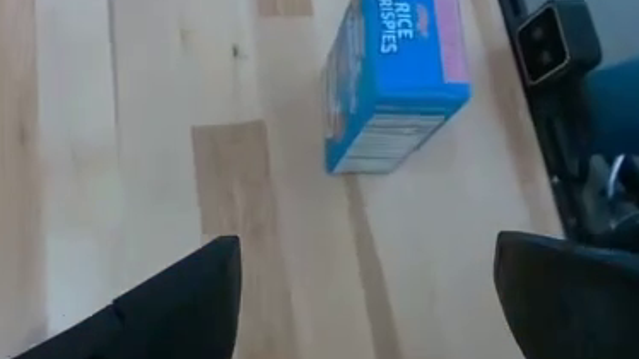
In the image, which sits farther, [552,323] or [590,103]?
[590,103]

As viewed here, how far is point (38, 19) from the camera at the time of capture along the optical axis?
0.341 m

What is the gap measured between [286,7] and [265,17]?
0.017 metres

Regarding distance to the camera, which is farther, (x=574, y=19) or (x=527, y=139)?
(x=527, y=139)

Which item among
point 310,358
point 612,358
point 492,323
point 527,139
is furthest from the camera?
point 527,139

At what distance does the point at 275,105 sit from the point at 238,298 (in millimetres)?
262

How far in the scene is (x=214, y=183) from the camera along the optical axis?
0.336m

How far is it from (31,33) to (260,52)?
0.142 m

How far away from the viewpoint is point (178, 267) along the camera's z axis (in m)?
0.090

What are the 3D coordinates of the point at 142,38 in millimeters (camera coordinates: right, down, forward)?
(-113, -90, 351)

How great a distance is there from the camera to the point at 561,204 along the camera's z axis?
1.229 feet

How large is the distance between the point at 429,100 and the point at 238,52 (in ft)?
0.535

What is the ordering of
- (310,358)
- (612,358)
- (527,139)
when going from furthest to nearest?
(527,139) > (310,358) > (612,358)

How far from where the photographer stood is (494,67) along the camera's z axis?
39.4 centimetres

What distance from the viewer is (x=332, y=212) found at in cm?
34.5

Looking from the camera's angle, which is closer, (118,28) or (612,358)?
(612,358)

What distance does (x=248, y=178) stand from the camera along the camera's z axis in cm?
34.0

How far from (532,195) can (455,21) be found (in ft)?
0.549

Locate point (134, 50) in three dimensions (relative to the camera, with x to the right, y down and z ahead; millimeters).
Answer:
(-118, -82, 348)

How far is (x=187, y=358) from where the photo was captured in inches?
3.01

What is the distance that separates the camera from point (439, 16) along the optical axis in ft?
0.827

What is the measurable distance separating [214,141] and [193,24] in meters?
0.082

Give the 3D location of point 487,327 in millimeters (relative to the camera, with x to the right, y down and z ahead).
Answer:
(104, 91, 344)
